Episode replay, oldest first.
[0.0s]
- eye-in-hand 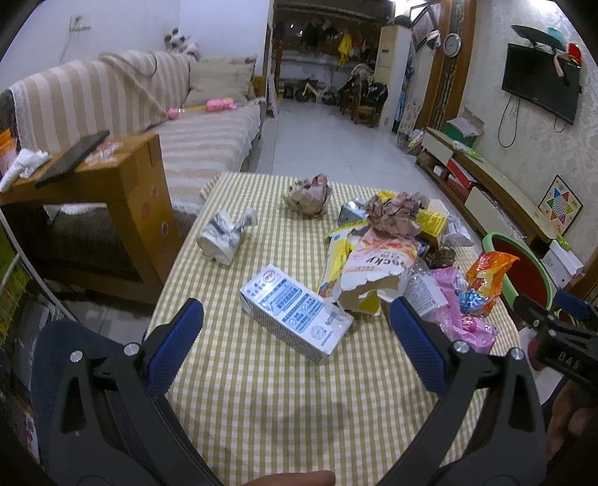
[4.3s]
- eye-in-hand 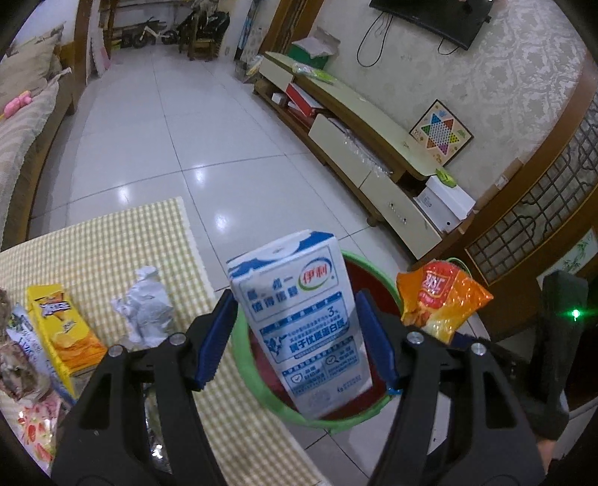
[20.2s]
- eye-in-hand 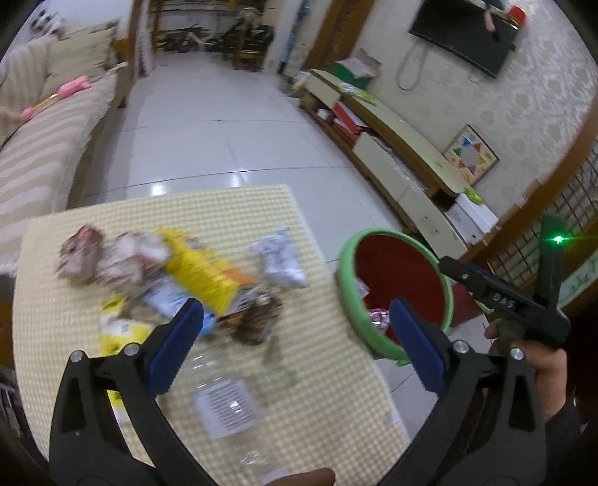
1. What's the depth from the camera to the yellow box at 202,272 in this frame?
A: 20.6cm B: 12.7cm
A
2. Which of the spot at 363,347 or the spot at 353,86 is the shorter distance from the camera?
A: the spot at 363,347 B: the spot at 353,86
A
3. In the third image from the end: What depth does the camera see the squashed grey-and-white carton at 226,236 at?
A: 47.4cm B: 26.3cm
B
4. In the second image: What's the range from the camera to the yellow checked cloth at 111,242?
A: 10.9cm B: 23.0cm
B
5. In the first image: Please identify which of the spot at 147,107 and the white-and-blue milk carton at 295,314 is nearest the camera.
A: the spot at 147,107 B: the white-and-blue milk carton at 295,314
B
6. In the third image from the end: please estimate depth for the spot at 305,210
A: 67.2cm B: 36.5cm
B
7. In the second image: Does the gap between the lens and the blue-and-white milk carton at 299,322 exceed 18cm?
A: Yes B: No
B
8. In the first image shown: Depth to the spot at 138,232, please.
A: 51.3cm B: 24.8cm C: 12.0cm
B
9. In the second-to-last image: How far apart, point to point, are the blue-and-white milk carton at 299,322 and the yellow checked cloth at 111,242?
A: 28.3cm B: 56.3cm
A
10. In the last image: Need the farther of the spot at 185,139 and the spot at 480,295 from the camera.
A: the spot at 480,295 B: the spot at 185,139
B
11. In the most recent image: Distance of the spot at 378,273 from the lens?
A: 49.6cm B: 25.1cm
A
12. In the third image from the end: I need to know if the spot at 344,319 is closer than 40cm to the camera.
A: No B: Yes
B
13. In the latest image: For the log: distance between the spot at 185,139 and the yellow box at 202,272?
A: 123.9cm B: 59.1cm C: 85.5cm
A
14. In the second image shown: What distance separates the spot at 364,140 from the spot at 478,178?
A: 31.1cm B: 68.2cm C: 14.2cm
B
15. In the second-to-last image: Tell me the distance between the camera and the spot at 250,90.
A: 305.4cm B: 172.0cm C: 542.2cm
B
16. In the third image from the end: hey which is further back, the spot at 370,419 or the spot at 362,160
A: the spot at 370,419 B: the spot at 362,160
B
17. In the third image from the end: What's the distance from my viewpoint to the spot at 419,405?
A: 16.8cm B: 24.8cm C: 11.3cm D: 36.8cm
A
